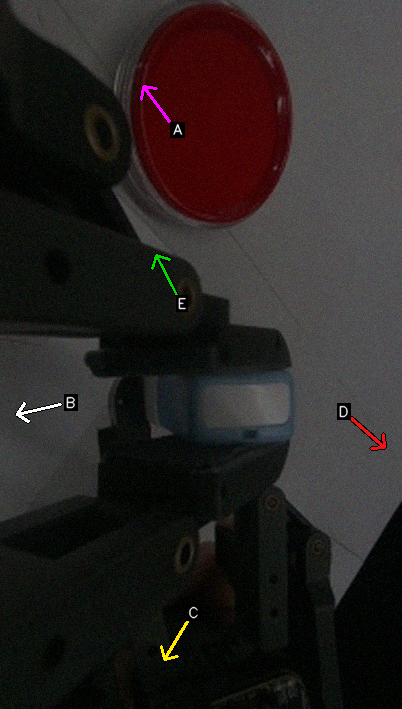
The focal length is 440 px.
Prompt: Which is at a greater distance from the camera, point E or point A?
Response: point A

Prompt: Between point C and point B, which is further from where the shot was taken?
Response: point B

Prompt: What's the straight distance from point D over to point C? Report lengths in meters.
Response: approximately 0.305 m

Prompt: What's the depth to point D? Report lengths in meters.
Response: approximately 0.374 m

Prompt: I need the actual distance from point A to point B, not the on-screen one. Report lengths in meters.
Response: approximately 0.129 m

